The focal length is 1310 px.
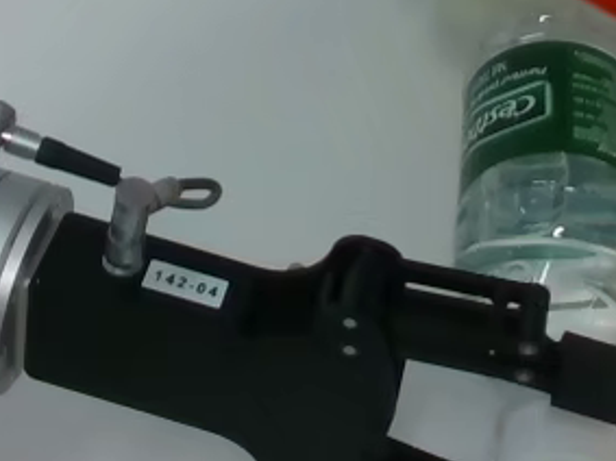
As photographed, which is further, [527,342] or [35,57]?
[35,57]

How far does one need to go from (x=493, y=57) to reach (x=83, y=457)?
20.2 centimetres

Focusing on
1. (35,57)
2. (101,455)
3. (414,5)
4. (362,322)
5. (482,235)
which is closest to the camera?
(362,322)

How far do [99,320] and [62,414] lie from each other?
168 mm

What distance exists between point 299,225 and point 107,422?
10.4cm

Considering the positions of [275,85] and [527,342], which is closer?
[527,342]

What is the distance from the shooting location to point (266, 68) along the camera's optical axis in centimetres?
60.3

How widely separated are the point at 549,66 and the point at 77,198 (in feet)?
0.824

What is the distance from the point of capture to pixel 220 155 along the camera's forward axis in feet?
1.871

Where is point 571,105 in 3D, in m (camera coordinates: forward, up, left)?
(0.410, 0.039, -0.082)

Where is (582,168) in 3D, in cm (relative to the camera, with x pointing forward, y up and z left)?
(39.3, 1.9, -8.2)

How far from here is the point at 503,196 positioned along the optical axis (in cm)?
39.5

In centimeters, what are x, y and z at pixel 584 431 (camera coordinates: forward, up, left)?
(33.4, -5.0, -6.9)

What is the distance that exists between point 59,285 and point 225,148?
0.237 meters

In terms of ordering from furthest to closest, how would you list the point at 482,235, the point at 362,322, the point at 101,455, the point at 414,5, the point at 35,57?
the point at 35,57, the point at 414,5, the point at 101,455, the point at 482,235, the point at 362,322

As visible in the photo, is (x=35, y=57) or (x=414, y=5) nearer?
(x=414, y=5)

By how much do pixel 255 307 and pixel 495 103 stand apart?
13.1 cm

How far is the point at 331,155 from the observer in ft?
1.764

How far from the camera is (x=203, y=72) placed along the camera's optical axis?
623 mm

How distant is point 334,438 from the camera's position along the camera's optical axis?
0.346 m

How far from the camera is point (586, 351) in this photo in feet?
1.090

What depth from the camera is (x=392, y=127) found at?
0.534m

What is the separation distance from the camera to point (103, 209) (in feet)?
1.902
